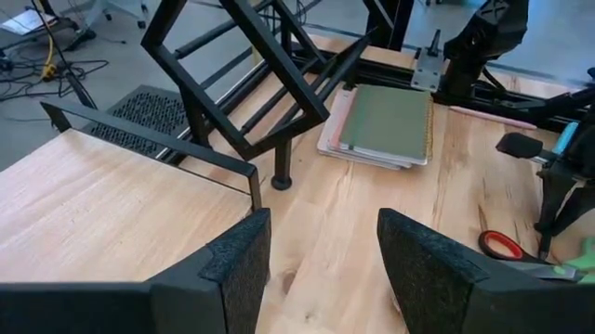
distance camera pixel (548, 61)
I'd say 218.2 cm.
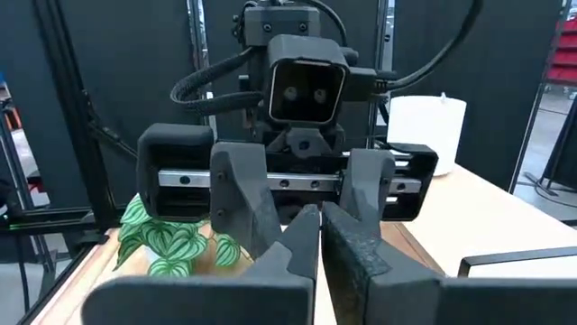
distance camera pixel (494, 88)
I'd say 147.3 cm.
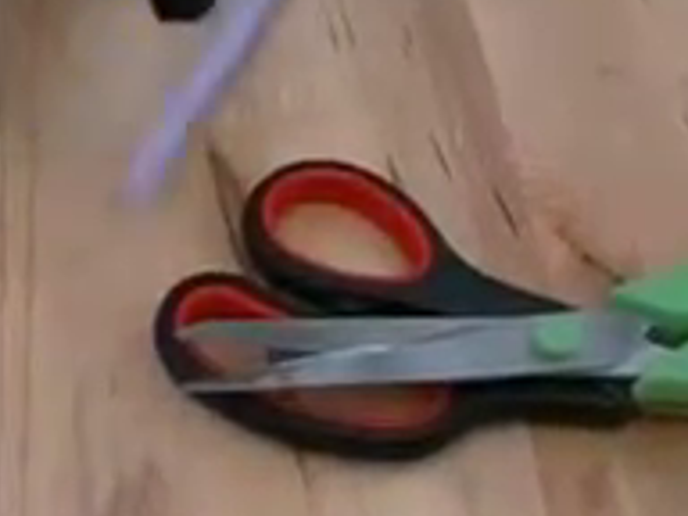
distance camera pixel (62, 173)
I'd say 29.7 cm.
